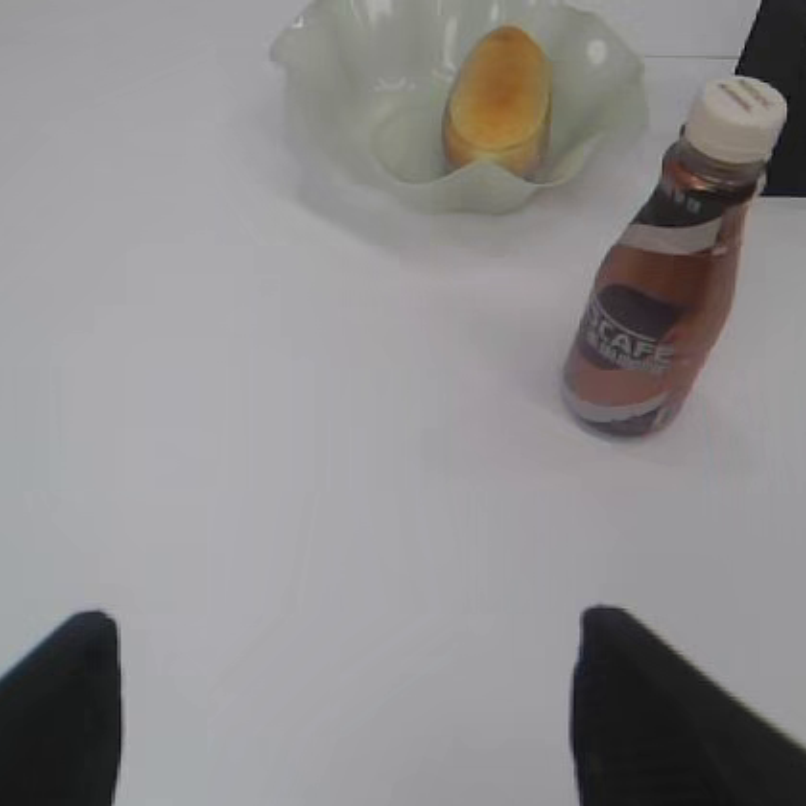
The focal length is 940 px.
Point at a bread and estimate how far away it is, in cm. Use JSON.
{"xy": [497, 98], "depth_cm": 49.9}
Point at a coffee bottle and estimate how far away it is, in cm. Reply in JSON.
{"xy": [666, 269], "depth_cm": 36.6}
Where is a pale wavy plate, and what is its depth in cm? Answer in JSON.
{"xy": [331, 79], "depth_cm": 55.3}
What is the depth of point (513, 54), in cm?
51.8
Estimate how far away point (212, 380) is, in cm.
44.9
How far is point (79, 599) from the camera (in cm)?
37.5
